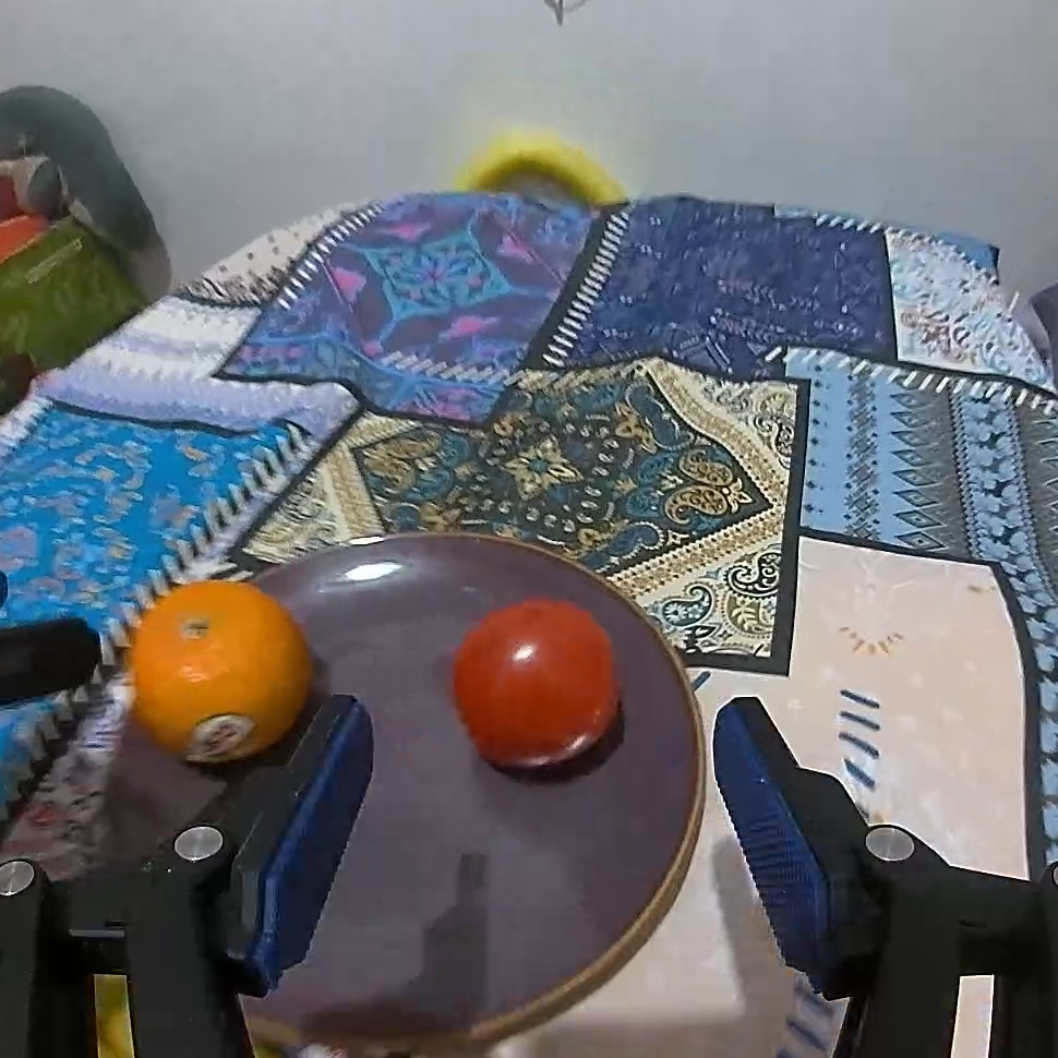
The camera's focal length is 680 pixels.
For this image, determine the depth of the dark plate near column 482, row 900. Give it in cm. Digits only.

16.5

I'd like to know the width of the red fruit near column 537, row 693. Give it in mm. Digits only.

44

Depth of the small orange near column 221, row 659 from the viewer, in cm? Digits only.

18.4

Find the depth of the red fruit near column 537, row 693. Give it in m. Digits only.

0.173

